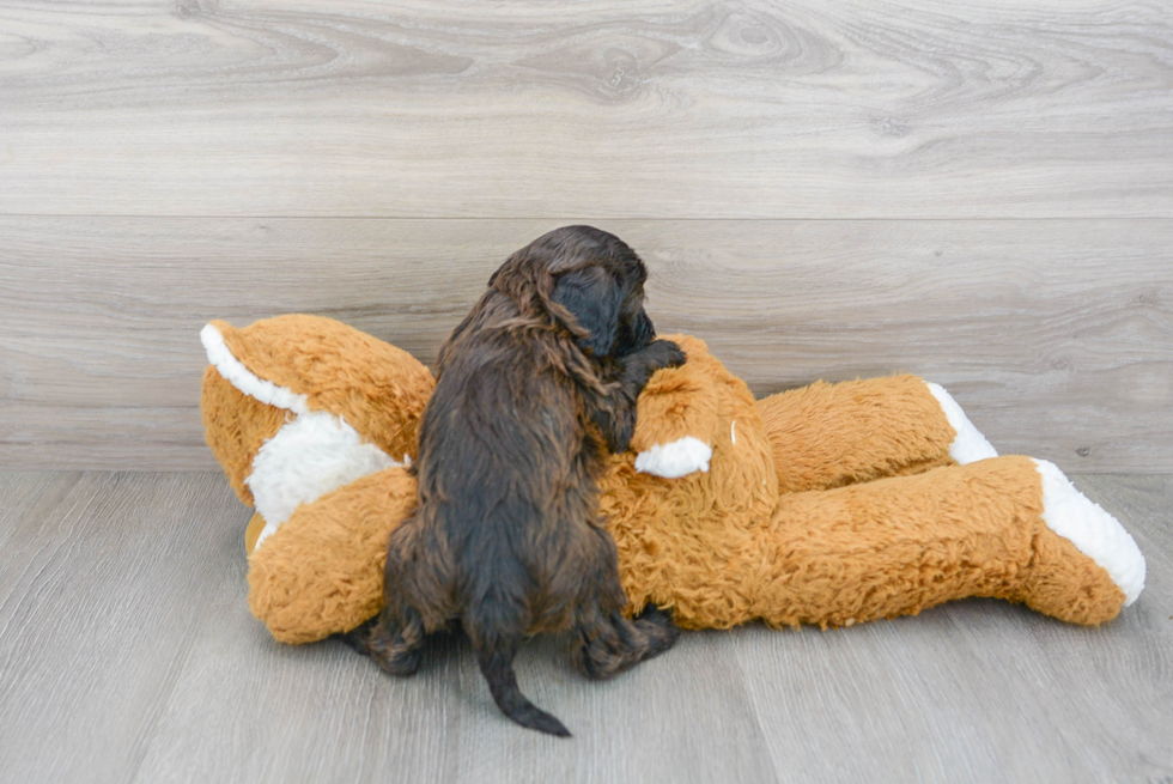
What is the length of the brown plush teddy bear at pixel 668,496 at its widest or tallest, whichever is longer (cm)?
58.6 centimeters

How far is the dark brown puppy at pixel 527,470 away from the brown plush teddy bear at pixel 668,496 (cm)?
10.8 centimeters

